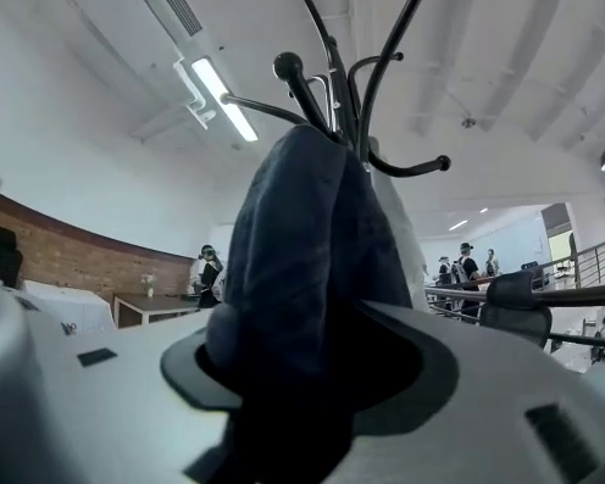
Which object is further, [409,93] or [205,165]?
[205,165]

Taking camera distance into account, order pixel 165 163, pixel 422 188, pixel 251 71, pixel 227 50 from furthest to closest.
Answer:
pixel 422 188
pixel 165 163
pixel 251 71
pixel 227 50

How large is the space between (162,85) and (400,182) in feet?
13.007

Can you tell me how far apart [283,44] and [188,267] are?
3.729m

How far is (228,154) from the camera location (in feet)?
9.958

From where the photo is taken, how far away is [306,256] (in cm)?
8.4

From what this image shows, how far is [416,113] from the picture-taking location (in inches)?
82.72

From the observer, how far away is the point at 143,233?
222.9cm

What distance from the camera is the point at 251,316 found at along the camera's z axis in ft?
0.251

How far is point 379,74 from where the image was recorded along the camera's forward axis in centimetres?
14.8

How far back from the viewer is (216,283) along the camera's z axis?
8.038 feet

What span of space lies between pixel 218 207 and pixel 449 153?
184.77 inches

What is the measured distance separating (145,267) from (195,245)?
1.020 meters

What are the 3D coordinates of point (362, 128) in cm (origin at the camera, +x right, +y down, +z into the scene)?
(7.1, -12.9, 18.1)

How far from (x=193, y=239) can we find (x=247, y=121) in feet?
7.784

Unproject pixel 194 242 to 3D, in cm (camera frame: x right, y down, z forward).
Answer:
(-202.0, 4.5, 319.6)

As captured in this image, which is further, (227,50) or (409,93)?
(409,93)

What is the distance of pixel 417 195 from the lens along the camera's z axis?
2.944m

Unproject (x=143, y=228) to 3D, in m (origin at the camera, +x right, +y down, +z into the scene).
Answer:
(-2.331, -0.119, 2.218)

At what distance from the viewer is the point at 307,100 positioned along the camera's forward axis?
111mm

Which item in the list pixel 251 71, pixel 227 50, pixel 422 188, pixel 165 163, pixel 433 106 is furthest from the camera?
pixel 422 188

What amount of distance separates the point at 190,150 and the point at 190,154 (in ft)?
0.287

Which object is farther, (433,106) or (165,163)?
(165,163)
